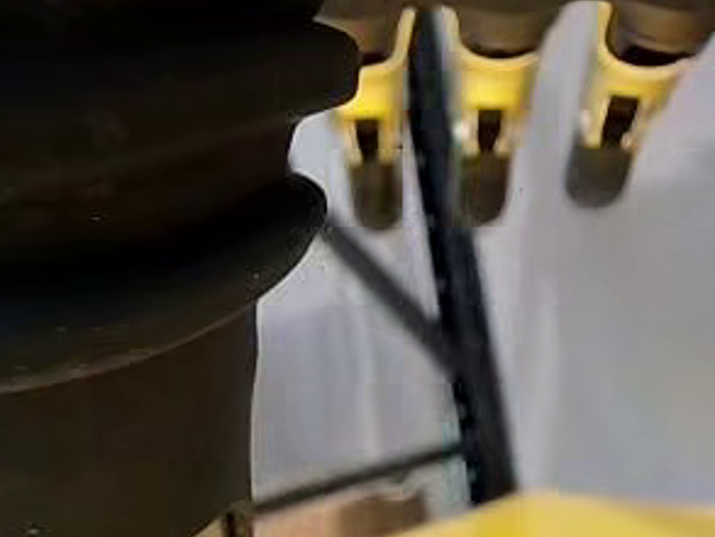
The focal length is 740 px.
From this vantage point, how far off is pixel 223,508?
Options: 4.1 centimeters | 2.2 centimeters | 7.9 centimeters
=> 7.9 centimeters
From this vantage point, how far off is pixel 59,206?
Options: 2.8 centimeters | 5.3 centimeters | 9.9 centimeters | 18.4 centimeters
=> 5.3 centimeters
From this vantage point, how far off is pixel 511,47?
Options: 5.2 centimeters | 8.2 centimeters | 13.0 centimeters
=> 13.0 centimeters
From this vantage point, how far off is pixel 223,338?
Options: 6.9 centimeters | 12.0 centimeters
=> 6.9 centimeters
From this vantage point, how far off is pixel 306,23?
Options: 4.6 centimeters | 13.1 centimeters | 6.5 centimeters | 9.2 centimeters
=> 6.5 centimeters
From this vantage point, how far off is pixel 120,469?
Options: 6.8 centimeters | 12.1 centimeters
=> 6.8 centimeters
